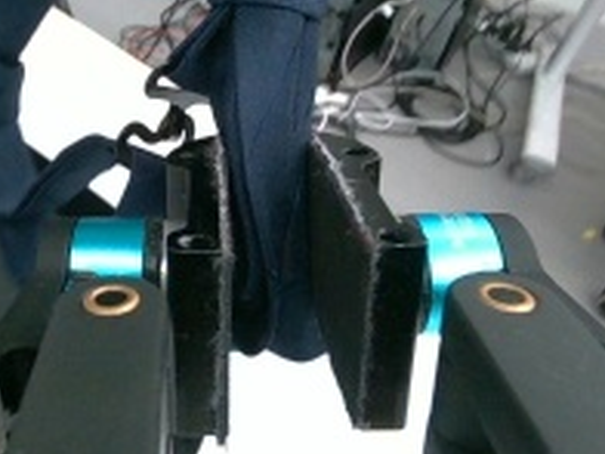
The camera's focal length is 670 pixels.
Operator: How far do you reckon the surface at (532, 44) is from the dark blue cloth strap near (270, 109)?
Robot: 191.1 cm
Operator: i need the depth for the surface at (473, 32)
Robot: 173.8 cm
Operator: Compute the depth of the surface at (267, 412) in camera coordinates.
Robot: 25.2 cm
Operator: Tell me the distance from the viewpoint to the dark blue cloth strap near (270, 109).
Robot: 8.7 cm
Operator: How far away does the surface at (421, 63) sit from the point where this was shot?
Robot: 161.4 cm
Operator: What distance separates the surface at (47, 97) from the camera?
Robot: 34.6 cm
